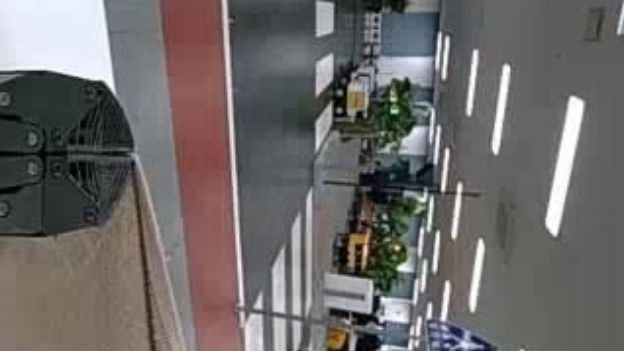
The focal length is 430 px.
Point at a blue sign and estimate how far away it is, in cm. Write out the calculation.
Pixel: (458, 348)
Endpoints: (426, 344), (491, 344)
Size in the image = 491 - 426 = 65 px
True size: about 46.0 cm
Distance from the camera = focal length * true size / size in the image = 430 * 46.0 / 65 = 304.3 cm
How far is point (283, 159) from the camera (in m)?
4.97
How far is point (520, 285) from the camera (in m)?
4.66
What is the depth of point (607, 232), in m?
2.94
